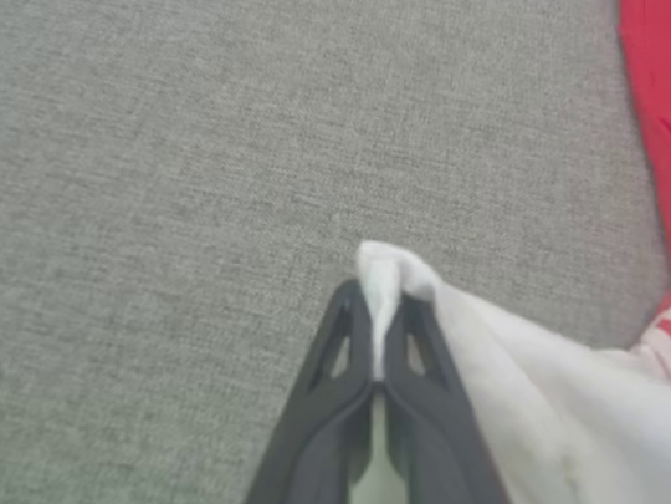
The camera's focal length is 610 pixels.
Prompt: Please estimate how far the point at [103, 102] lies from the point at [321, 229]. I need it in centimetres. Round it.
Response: About 7 cm apart.

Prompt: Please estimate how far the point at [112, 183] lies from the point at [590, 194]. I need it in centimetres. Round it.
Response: About 12 cm apart.

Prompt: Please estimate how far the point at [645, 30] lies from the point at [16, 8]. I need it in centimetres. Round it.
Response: About 21 cm apart.

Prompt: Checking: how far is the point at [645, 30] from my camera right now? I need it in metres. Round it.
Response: Roughly 0.21 m from the viewpoint.

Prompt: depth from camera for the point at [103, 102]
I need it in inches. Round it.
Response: It's about 7 in away.

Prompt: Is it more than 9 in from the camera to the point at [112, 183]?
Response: No

